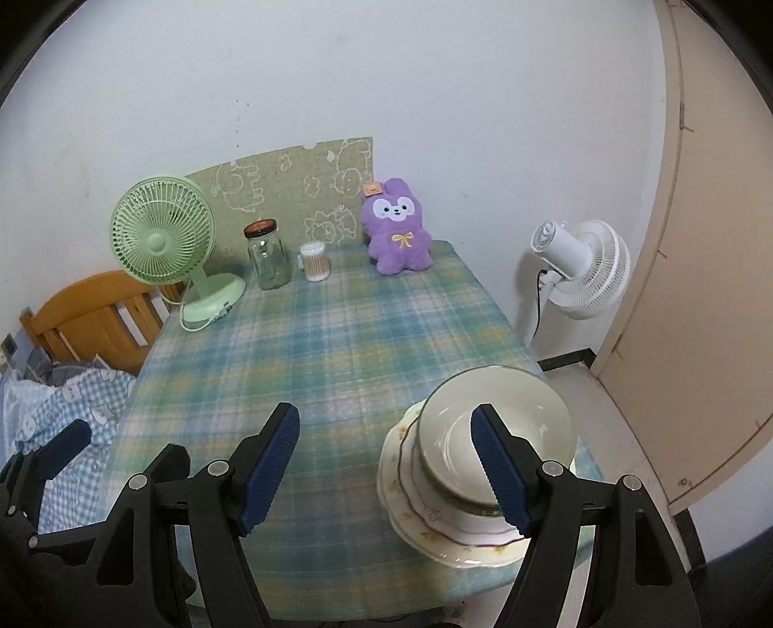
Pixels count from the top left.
Query: Which horizontal direction in the image must a gripper holding the purple plush toy go to deliver it to the white floor fan at (589, 258), left or right?
Result: Right
Query: Would a student be correct in claiming the camera is closer to the green desk fan at (162, 223) than to the purple plush toy?
Result: Yes
Query: What sign is the white floor fan at (589, 258)'s horizontal offset from centre if rightward counts as positive, negative or positive?
Result: Positive
Query: Shove the purple plush toy toward the green desk fan at (162, 223): does it go right or left in this picture?
Result: Left
